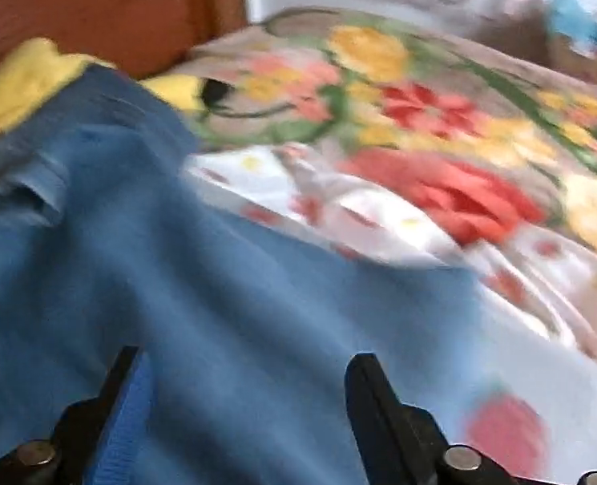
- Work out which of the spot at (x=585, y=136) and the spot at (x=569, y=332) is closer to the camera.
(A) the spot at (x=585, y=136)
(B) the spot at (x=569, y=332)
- B
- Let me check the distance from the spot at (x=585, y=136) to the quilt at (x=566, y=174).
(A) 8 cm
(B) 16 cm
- B
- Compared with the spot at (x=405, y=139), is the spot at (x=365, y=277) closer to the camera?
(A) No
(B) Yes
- B
